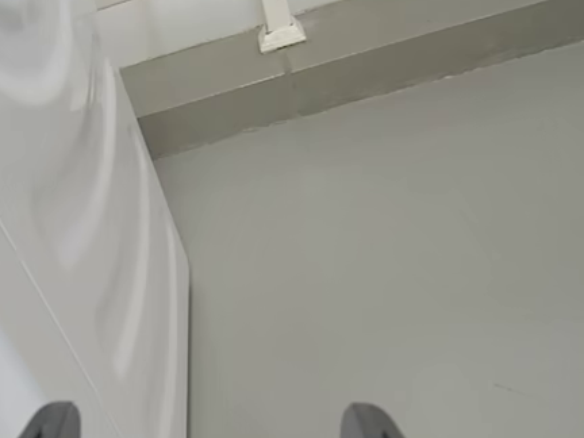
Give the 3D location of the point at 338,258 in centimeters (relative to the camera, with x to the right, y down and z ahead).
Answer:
(4.9, 4.5, 75.0)

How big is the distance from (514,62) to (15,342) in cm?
88.2

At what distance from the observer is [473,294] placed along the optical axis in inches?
26.06

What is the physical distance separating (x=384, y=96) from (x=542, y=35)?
224 mm

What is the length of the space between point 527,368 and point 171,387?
0.977 ft

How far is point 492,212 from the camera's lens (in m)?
0.757

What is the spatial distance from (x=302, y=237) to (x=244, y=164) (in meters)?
0.214

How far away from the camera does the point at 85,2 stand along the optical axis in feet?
1.905

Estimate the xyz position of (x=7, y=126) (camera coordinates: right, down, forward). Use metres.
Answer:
(-0.151, -0.050, 0.345)

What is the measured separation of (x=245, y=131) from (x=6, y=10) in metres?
0.665

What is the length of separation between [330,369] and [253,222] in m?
0.276

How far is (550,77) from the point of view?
95.9 centimetres

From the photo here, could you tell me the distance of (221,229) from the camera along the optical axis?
2.793 ft

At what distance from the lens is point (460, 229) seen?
74.6 centimetres

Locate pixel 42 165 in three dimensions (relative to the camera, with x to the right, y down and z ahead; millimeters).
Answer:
(-147, -32, 384)

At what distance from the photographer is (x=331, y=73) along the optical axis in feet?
3.329

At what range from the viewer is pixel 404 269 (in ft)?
2.333

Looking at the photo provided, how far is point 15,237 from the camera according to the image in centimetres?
32.2
